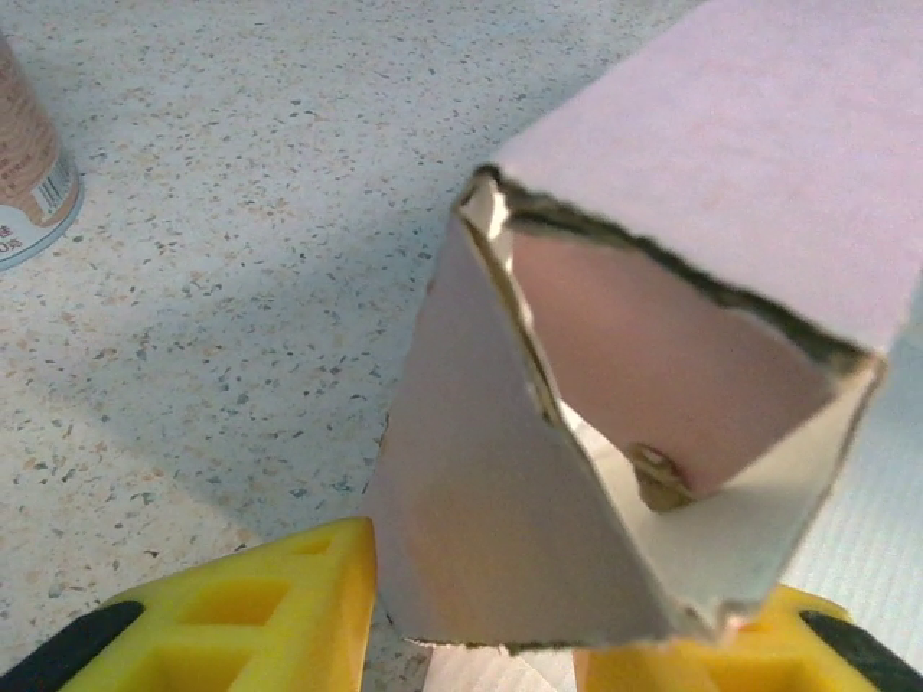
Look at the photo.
If I'm looking through this camera, how far away is the tin can at (39, 180)? Give it in centimeters. Just the number.
Answer:
18.0
Need the left-right offset of the tin can at (39, 180) wrt the fingertips. Give it in centimeters. Just the number. Positive means right.
Answer:
-14.0
